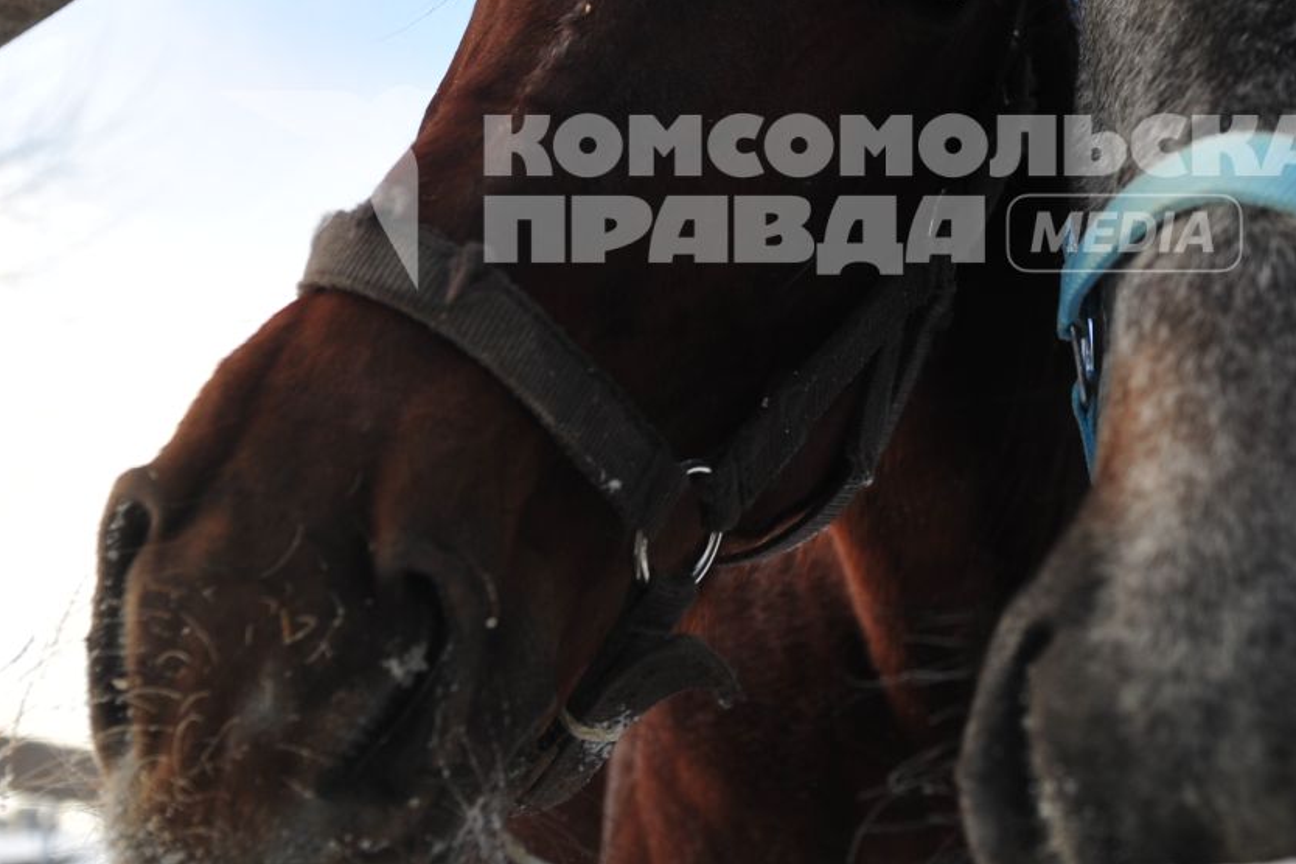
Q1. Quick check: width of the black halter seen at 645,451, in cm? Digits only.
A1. 25.6

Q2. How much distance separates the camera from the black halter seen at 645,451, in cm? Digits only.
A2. 93.0

